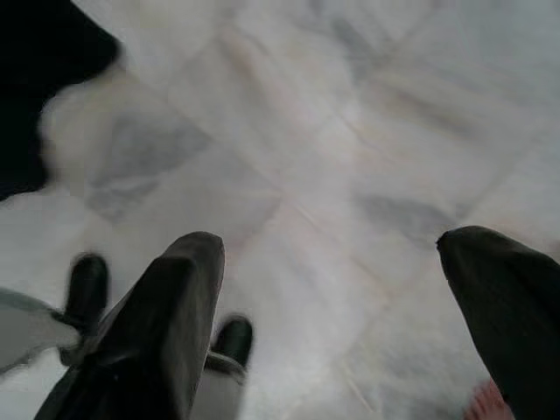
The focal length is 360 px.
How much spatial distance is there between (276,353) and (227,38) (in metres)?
0.617

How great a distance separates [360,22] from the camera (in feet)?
2.410

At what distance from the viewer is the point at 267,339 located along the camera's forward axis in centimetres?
64.2

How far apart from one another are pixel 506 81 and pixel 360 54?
40.6 centimetres

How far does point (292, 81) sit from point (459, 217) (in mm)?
422

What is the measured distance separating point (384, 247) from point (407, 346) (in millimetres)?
185

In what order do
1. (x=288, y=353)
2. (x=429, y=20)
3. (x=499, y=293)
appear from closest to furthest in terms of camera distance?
(x=499, y=293), (x=288, y=353), (x=429, y=20)

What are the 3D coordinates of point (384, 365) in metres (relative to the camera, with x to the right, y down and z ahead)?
(0.193, 0.293, 0.644)

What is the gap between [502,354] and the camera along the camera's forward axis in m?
0.074

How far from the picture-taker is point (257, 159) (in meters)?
0.680

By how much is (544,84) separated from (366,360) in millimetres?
792

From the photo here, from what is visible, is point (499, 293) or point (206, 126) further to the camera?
point (206, 126)

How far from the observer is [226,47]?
706 mm

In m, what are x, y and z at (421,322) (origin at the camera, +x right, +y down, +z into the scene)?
(0.265, 0.218, 0.654)

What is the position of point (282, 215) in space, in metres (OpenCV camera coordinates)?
(0.006, 0.020, 0.671)

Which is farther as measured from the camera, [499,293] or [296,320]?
[296,320]

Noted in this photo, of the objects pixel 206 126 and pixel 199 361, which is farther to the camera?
pixel 206 126

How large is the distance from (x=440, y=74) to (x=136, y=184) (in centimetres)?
70.1

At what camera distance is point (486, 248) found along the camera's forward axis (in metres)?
0.081

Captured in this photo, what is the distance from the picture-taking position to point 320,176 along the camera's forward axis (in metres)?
0.680

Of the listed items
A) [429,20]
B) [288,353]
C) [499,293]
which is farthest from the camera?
[429,20]

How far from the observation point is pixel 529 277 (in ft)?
0.222

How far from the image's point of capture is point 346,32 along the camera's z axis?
0.722 meters
